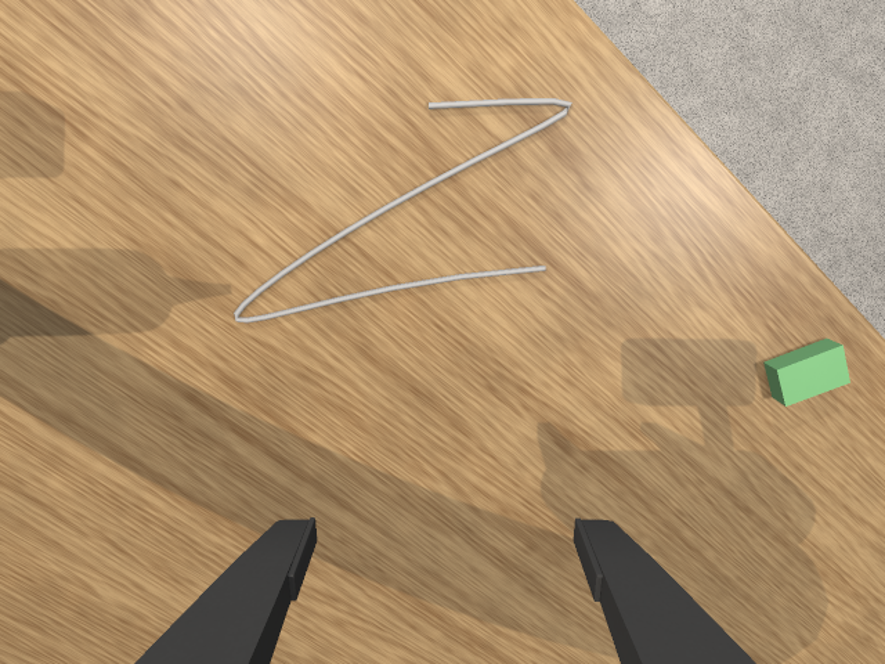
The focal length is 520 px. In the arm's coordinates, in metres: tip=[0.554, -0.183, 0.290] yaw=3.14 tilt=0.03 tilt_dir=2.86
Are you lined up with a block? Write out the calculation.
Block: at (806, 372)
Spot straight below the gripper: (433, 281)
Gap right in the image ~ 0.261 m
Gap up in the image ~ -0.065 m
Image right, in the arm's axes = (cos(yaw), sin(yaw)) = (cos(3.14), sin(3.14)) = (-1.000, 0.002)
Image up, in the arm's axes = (-sin(yaw), cos(yaw)) = (-0.002, -1.000)
Move = gap right * image right + gap up * image up = 0.261 * (-1.000, 0.002) + (-0.065) * (-0.002, -1.000) = (-0.261, 0.066) m
New position = tip + move = (0.554, -0.183) + (-0.261, 0.066) = (0.293, -0.117) m
Distance to move = sqrt((-0.261)**2 + 0.066**2) = 0.269 m
Lined up (within 0.02 m)? 0.269 >= 0.02, so no
